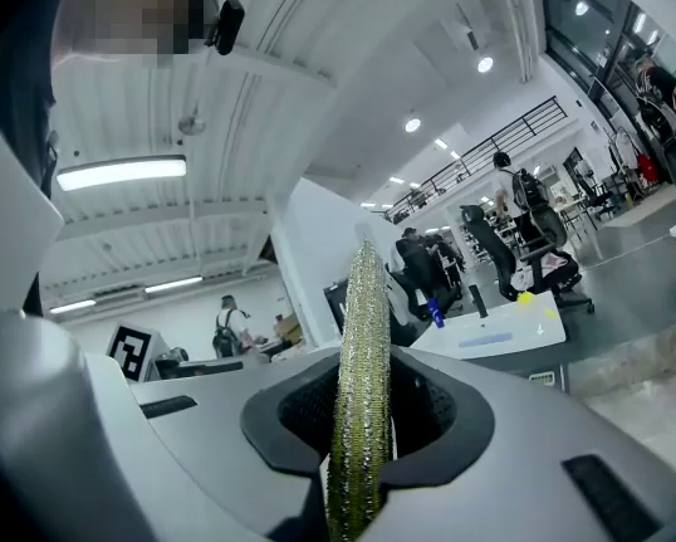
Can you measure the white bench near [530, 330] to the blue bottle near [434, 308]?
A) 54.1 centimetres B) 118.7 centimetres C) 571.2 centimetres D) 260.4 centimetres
A
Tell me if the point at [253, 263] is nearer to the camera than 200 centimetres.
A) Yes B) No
B
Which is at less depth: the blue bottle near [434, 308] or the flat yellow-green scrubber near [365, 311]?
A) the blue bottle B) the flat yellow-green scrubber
B
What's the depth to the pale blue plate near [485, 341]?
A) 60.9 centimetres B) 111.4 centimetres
A
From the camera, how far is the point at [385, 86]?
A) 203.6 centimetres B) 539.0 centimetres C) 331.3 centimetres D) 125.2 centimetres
C
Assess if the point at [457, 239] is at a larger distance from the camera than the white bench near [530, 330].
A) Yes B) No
A
